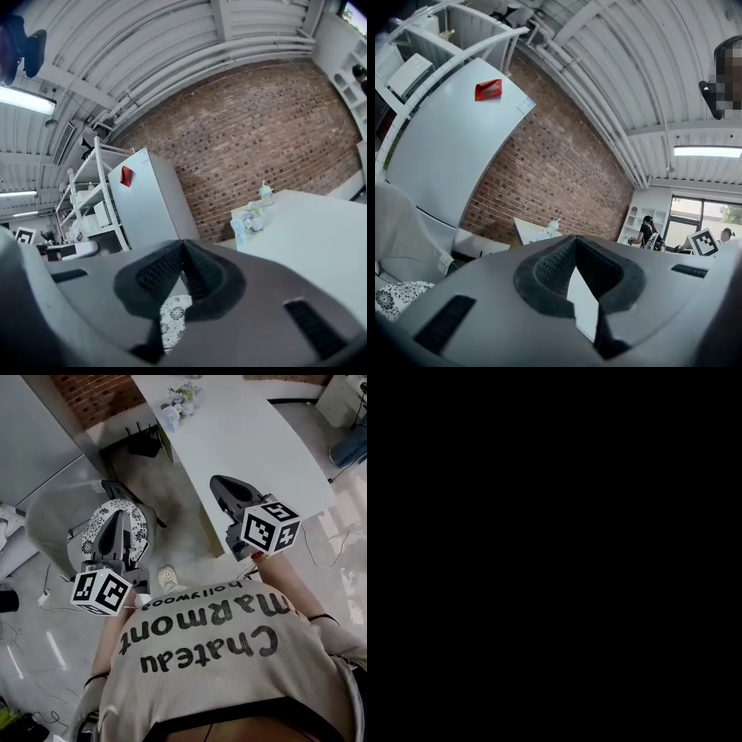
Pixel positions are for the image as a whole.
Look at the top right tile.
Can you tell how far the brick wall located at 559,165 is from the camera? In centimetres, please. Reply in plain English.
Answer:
Relative to the camera, the brick wall located at 559,165 sits at a depth of 145.8 centimetres.
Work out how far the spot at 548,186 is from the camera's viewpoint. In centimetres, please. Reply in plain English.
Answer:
Relative to the camera, the spot at 548,186 sits at a depth of 139.6 centimetres.
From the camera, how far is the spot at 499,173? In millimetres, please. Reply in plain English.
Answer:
Relative to the camera, the spot at 499,173 sits at a depth of 1090 millimetres.
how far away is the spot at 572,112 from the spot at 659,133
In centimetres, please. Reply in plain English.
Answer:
The segment joining the spot at 659,133 and the spot at 572,112 has a length of 148.1 centimetres.
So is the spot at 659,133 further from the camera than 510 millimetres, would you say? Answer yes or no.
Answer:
yes
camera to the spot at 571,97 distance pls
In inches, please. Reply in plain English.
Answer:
Relative to the camera, the spot at 571,97 sits at a depth of 56.4 inches.
